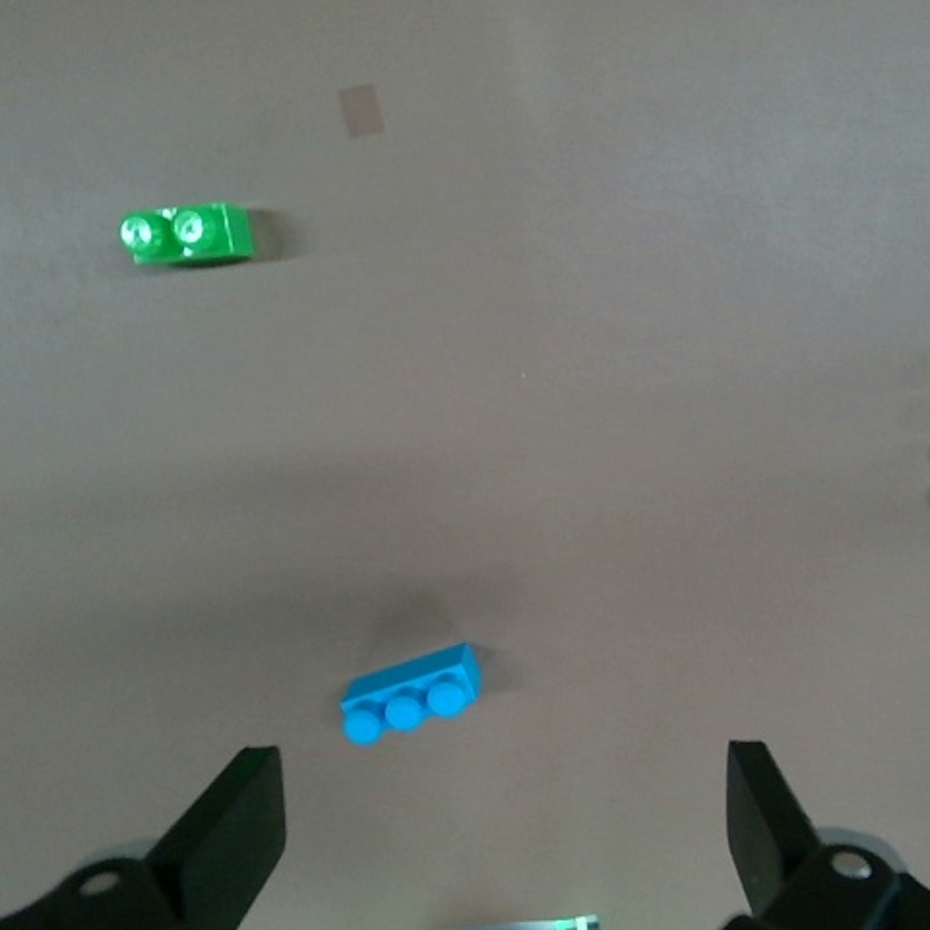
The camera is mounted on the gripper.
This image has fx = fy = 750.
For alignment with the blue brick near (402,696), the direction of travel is left.
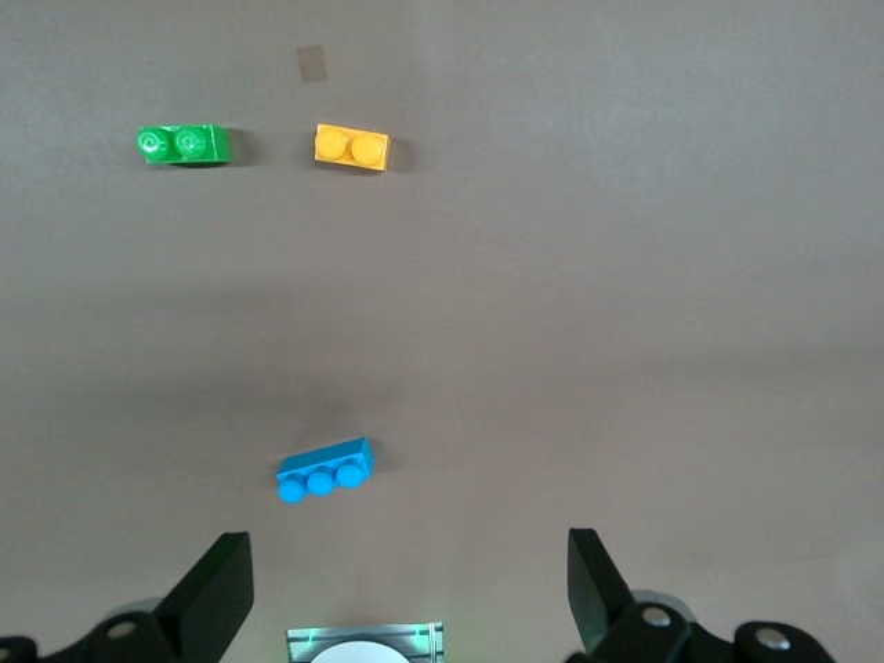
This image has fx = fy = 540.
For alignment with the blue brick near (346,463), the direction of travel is left.
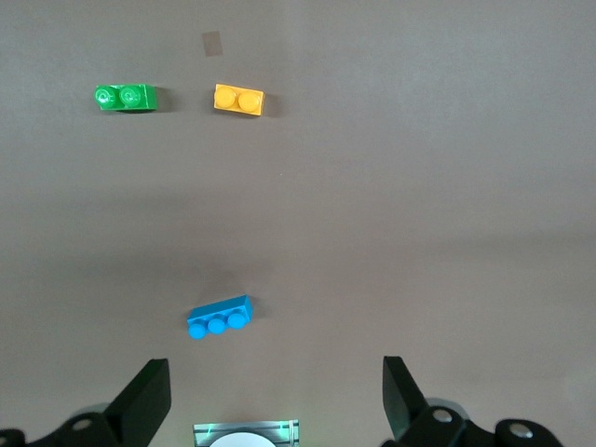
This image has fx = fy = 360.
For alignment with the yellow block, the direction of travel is left.
